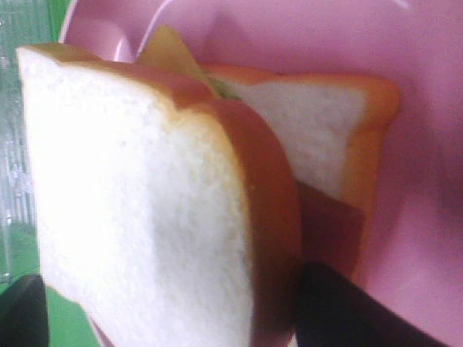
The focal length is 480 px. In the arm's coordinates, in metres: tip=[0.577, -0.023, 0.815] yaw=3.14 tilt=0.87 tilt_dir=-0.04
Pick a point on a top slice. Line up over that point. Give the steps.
Top slice: at (146, 235)
Going straight down, the gripper lands at: (192, 290)
Offset right in the picture: about -0.021 m
Offset up in the picture: about 0.007 m
Picture right, in the arm's axes = (cos(yaw), sin(yaw)) = (cos(3.14), sin(3.14)) = (-1.000, 0.002)
Picture up, in the arm's axes = (-sin(yaw), cos(yaw)) = (-0.002, -1.000)
Move = offset right * picture right + offset up * picture up = -0.021 * (-1.000, 0.002) + 0.007 * (-0.002, -1.000) = (0.021, -0.007) m
Goal = tip + move = (0.577, -0.023) + (0.021, -0.007) = (0.598, -0.030) m
Length of the move = sqrt(0.021^2 + (-0.007)^2) = 0.022 m
Already lined up (within 0.02 m)? 0.022 >= 0.02, so no
